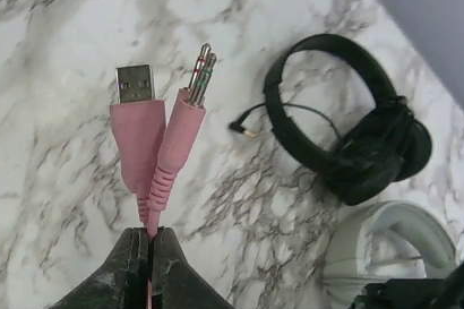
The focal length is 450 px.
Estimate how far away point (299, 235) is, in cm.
42.1
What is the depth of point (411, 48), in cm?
54.9
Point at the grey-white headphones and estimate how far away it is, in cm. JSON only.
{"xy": [402, 220], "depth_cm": 45.2}
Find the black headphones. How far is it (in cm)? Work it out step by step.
Pixel: (385, 149)
Endpoints: (290, 49), (388, 184)
Span in pixels = √((388 − 290)² + (184 − 49)²) = 167 px
Physical span ≈ 15.9 cm
Depth = focal length × physical span / span in pixels = 450 × 15.9 / 167 = 42.8 cm
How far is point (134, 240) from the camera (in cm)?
12.8
